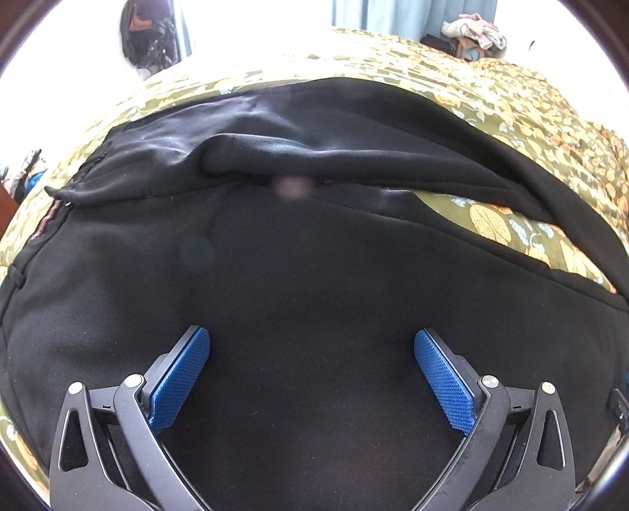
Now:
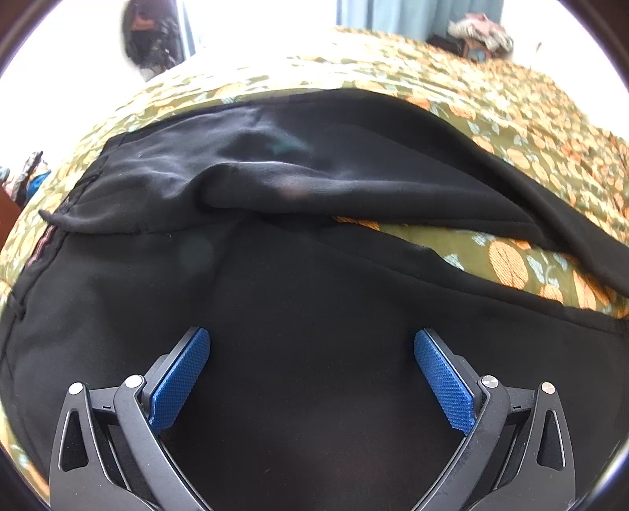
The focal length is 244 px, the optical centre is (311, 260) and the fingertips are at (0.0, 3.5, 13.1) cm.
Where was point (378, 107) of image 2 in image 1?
[365, 93]
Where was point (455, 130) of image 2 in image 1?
[438, 108]
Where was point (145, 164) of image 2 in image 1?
[149, 143]
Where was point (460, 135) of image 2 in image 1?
[443, 112]
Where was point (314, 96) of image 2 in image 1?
[306, 85]
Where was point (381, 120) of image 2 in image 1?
[368, 104]
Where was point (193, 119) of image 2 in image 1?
[193, 108]
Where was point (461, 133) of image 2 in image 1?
[445, 111]
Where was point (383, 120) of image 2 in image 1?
[370, 104]
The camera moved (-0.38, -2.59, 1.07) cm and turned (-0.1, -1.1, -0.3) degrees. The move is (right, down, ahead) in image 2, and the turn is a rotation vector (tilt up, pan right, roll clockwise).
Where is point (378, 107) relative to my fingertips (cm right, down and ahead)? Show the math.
Match in image 1: (365, 93)
Lens distortion: too large to triangulate
Estimated depth ≈ 18.5 cm
Right of the camera ≈ 6.1 cm
Down from the camera ≈ -14.0 cm
From the fingertips = (right, down, depth) - fingertips = (6.1, -14.0, 18.5) - (0.0, 3.5, 13.1) = (6.1, -17.5, 5.4) cm
Between the fingers? no
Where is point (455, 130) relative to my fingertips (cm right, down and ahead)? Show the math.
Match in image 1: (438, 108)
Lens distortion: too large to triangulate
Estimated depth ≈ 17.1 cm
Right of the camera ≈ 13.2 cm
Down from the camera ≈ -11.9 cm
From the fingertips = (right, down, depth) - fingertips = (13.2, -11.9, 17.1) - (0.0, 3.5, 13.1) = (13.2, -15.4, 4.0) cm
Between the fingers? no
